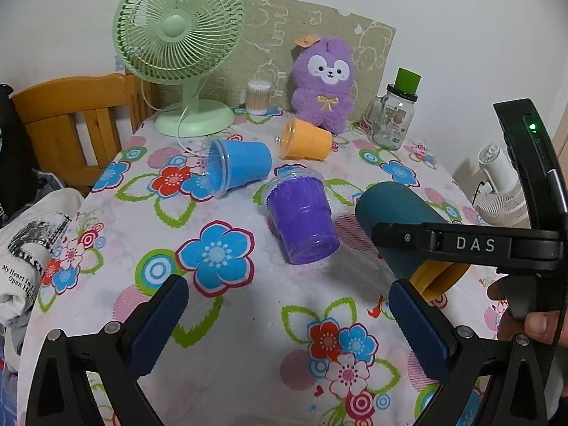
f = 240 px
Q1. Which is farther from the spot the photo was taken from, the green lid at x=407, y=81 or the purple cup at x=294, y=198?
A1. The green lid.

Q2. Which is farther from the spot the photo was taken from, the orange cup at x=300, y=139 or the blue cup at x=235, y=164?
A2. The orange cup.

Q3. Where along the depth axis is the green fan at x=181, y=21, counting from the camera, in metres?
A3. 0.243 m.

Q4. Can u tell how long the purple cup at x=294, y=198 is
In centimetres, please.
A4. 10.0 cm.

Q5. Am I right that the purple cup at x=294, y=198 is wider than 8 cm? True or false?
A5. False.

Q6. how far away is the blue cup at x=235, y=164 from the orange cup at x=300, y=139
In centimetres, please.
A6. 13.1 cm.

